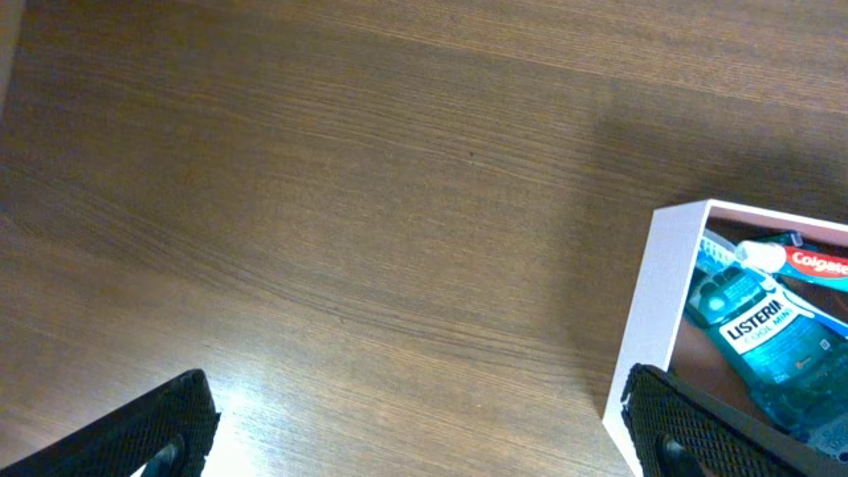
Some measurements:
**Relative to the gripper, how far over to the left or right is the blue mouthwash bottle at <785, 351>? Reply in plain English.**
Close to 10.5 in to the right.

**Along the approach direction, how far must the gripper still advance to reach the blue mouthwash bottle at <785, 351>? Reply in plain English.**
7.0 in forward.

